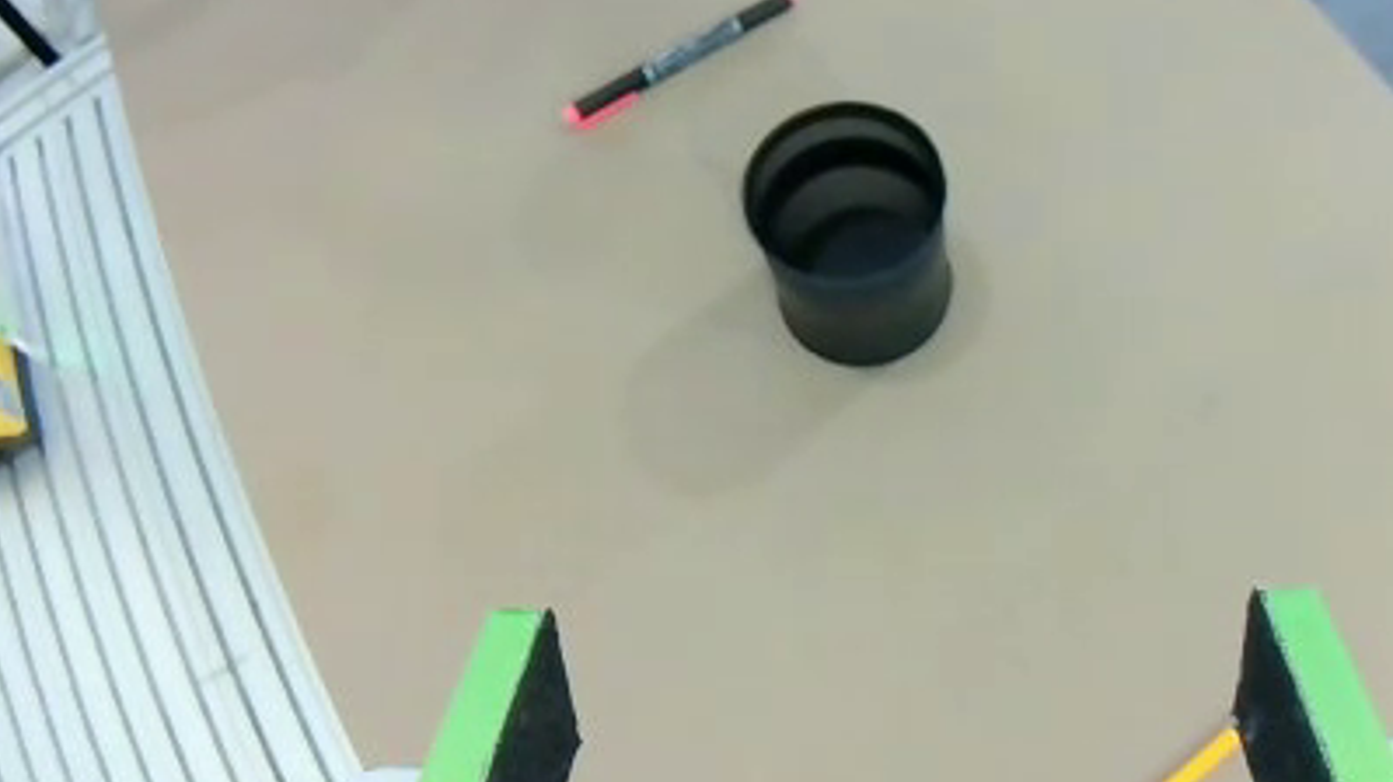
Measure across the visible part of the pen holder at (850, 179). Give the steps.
Actual size ≈ 11.7 cm
Opposite edges: (838, 102), (856, 364)
Size in pixels = √((856 − 838)² + (364 − 102)²) = 263 px
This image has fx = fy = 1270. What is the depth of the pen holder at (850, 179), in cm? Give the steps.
Depth = focal length × actual size / size in pixels = 1270 × 11.7 / 263 = 56.5 cm
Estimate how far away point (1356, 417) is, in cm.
55.2
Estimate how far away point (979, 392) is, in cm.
57.1
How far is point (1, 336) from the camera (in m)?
0.736
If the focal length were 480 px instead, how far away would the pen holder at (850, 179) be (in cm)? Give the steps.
Depth = focal length × actual size / size in pixels = 480 × 11.7 / 263 = 21.4 cm
